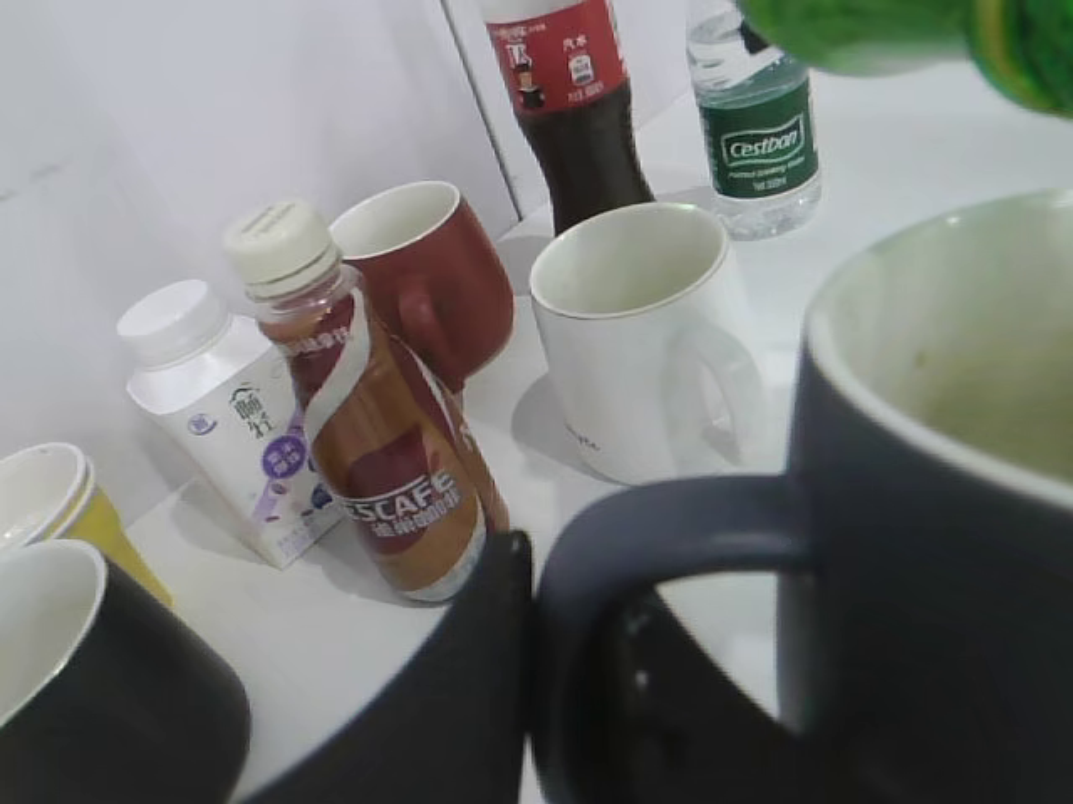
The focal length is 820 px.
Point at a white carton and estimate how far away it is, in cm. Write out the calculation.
Location: (220, 417)
Edge pixels: (144, 298), (328, 531)
Size in the image = sqrt((328 - 144)**2 + (531 - 298)**2) = 297 px
True size ~ 12.7 cm
Depth = focal length * true size / size in the image = 820 * 12.7 / 297 = 35.1 cm
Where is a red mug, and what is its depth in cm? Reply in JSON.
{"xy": [430, 275], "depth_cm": 40.6}
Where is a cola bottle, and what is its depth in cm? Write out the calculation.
Location: (572, 101)
Edge pixels: (517, 118), (629, 81)
Size in the image = sqrt((629 - 517)**2 + (118 - 81)**2) = 118 px
True size ~ 5.8 cm
Depth = focal length * true size / size in the image = 820 * 5.8 / 118 = 40.3 cm
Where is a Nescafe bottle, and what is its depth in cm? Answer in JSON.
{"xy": [376, 436], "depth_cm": 28.2}
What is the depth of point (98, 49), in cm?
37.7
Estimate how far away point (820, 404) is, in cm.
8.4
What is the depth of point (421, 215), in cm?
45.3
